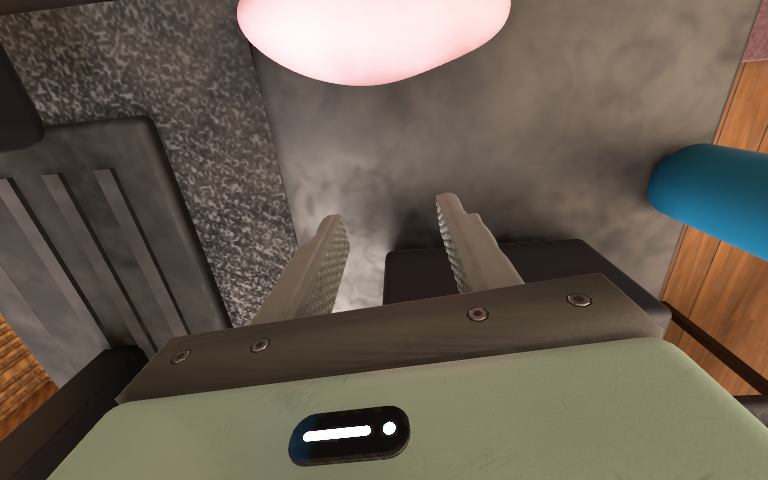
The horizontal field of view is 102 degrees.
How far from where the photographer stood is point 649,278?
13.02 inches

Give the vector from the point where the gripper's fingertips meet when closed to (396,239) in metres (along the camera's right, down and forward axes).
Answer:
(0.009, 0.010, 0.136)

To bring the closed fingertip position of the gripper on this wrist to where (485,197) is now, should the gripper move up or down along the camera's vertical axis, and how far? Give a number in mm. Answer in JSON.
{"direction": "up", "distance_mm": 31}

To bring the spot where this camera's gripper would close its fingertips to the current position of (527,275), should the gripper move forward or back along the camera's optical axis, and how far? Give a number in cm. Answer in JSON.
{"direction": "forward", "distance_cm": 7.2}

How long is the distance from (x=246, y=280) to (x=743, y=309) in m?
1.824

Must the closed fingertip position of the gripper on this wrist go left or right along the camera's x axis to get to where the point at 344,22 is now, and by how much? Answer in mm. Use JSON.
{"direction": "left", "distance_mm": 27}

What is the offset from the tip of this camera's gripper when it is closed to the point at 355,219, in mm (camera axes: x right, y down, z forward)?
(-33, -10, 128)

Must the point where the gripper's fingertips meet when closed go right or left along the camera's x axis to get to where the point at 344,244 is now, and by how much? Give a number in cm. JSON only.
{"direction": "left", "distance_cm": 2.7}

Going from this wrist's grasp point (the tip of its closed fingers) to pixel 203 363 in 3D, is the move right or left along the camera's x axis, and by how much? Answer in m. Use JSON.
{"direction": "left", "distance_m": 0.046}

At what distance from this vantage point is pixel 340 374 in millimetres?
61

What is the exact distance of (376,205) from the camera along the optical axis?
30.6 cm

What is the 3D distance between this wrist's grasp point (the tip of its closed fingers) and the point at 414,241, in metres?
0.139

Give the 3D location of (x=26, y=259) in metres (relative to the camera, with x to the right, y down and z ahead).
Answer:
(-0.372, 0.020, 0.323)

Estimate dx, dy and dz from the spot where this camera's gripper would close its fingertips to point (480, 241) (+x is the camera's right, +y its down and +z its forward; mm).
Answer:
(32, 11, -69)

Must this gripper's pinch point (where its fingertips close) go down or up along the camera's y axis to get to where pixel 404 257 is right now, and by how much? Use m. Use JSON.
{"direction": "down", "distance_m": 0.027}

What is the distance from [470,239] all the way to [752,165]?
0.805 ft

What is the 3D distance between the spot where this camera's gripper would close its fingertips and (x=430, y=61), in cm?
10.5

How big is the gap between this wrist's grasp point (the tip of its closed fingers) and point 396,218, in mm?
127

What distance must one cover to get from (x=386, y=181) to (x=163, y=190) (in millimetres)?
206

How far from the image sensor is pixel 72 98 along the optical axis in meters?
0.267
